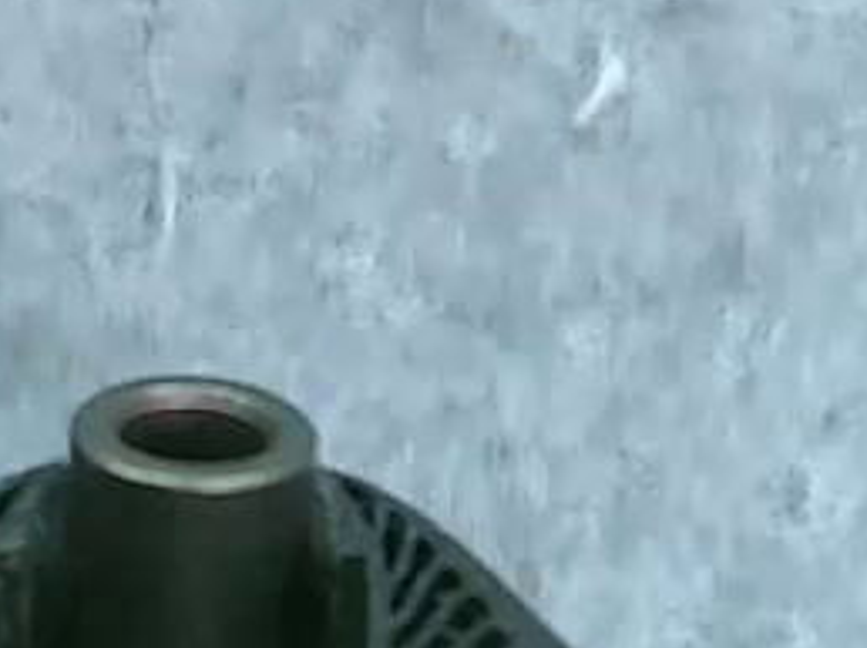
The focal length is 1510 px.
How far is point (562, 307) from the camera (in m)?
0.195
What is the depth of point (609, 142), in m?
0.200
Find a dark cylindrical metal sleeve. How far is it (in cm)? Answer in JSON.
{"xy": [186, 498], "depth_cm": 10.8}
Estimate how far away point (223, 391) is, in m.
0.125
